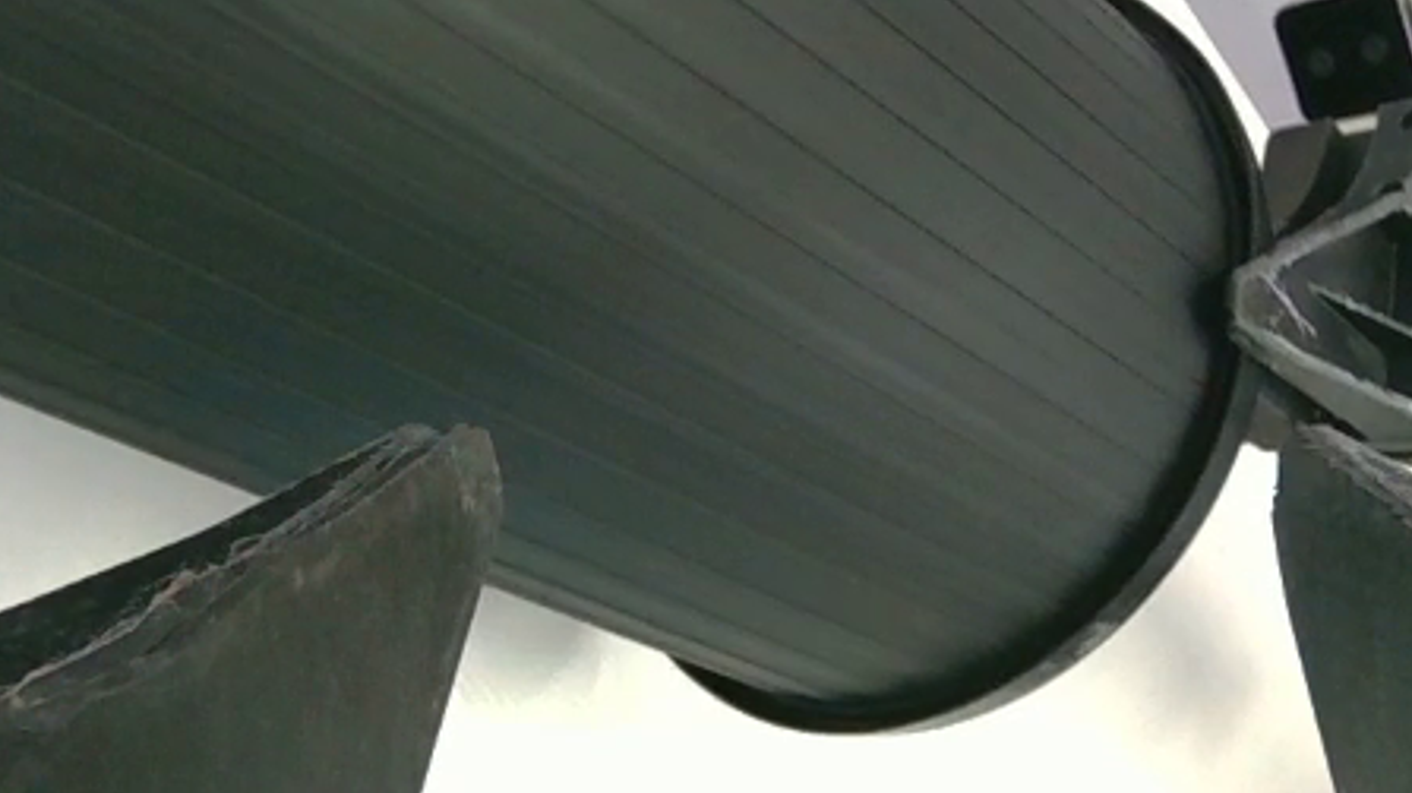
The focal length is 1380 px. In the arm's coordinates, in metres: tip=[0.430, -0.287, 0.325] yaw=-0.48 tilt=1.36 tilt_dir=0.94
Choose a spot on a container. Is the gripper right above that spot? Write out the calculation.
Container: pixel (475, 112)
Going straight down, the gripper lands at: (253, 722)
Error right in the picture ≈ -0.029 m (as if seen from straight overhead; perspective puts the point's pixel right of the landing spot)
Error up in the picture ≈ 0.068 m
Picture right, in the arm's axes = (cos(yaw), sin(yaw)) = (cos(-0.48), sin(-0.48)) = (0.887, -0.462)
Picture up, in the arm's axes = (-sin(yaw), cos(yaw)) = (0.462, 0.887)
Move = error right × picture right + error up × picture up = -0.029 × (0.887, -0.462) + 0.068 × (0.462, 0.887) = (0.006, 0.074) m
Target = tip + move = (0.430, -0.287) + (0.006, 0.074) = (0.436, -0.213) m
Length of the move = √(0.006² + 0.074²) = 0.074 m
Lined up (within 0.02 m)? 0.074 ≥ 0.02, so no
